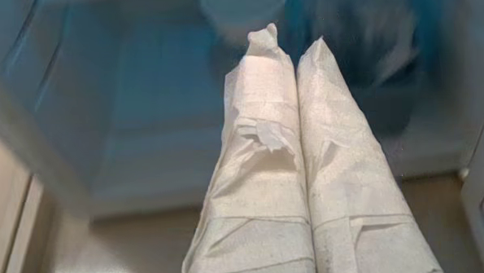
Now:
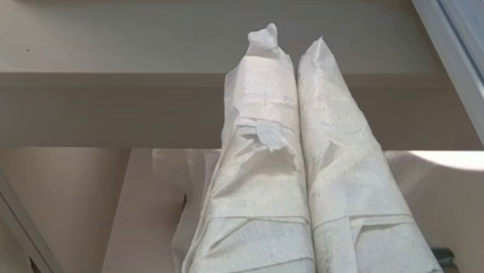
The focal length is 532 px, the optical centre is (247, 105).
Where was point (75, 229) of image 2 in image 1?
out of view
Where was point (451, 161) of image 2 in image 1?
out of view
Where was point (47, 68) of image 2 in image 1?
out of view
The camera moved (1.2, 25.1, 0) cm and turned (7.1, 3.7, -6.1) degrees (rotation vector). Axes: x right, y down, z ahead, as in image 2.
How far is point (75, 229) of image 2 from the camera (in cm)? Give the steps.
Match in image 1: out of view, so can't triangulate
Depth by eye ≈ 71.0 cm
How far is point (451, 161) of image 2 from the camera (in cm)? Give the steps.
Match in image 1: out of view, so can't triangulate
Depth by eye ≈ 63.0 cm
